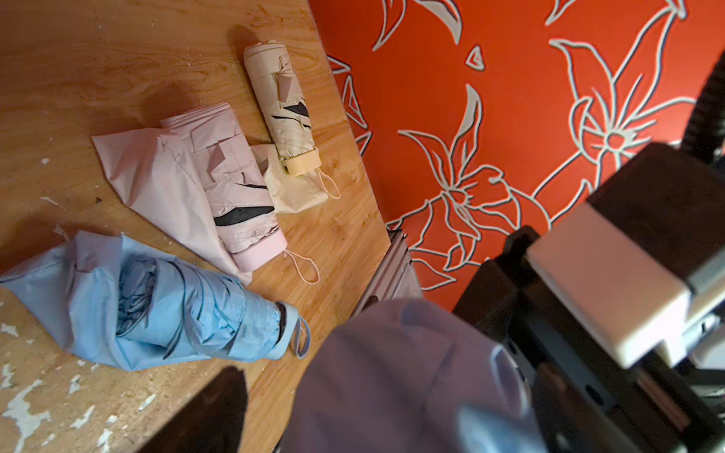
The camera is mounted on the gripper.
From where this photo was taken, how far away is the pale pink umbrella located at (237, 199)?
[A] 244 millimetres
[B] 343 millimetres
[B]
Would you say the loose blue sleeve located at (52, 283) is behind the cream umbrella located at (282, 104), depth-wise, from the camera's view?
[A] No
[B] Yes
[A]
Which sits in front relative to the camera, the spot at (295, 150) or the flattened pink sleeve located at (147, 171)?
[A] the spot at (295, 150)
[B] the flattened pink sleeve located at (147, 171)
[B]
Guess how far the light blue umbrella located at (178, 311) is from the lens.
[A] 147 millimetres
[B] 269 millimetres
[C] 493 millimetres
[B]
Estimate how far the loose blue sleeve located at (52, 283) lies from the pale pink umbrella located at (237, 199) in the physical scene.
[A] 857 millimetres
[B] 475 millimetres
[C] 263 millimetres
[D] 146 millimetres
[D]
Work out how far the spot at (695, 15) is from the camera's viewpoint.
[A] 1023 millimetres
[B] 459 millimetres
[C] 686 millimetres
[B]
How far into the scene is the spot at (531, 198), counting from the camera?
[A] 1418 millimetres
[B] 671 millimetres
[B]
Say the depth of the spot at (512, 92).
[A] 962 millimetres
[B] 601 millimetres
[B]
